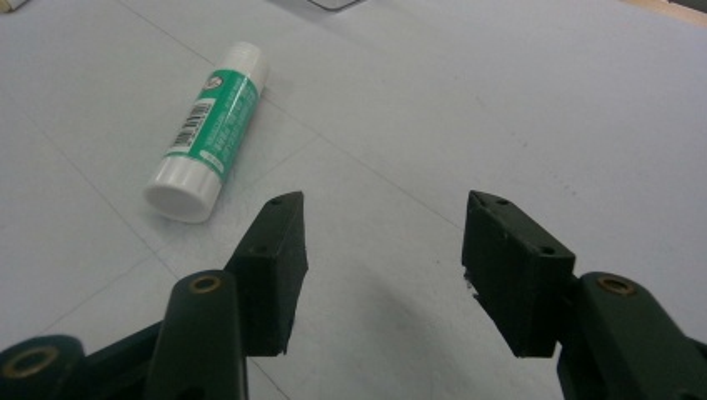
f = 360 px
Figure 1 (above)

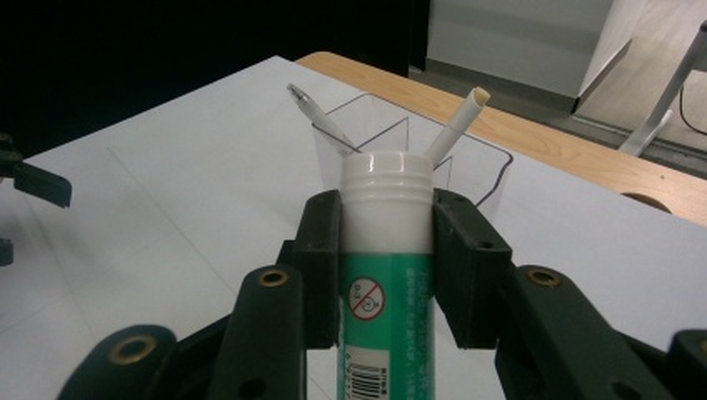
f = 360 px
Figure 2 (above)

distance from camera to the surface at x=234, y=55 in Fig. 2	42.8 inches
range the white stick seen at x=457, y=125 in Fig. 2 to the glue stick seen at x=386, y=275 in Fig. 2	6.8 inches
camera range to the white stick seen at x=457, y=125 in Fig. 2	9.2 inches
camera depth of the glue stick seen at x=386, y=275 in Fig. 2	3.4 inches
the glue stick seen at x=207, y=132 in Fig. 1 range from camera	5.7 inches
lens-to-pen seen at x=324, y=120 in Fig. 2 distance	10.1 inches
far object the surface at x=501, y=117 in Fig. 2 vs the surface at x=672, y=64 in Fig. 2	the surface at x=672, y=64 in Fig. 2
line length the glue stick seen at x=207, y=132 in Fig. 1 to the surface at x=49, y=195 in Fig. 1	3.0 inches
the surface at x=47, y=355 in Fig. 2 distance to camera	10.0 inches
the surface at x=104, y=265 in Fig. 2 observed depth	12.3 inches
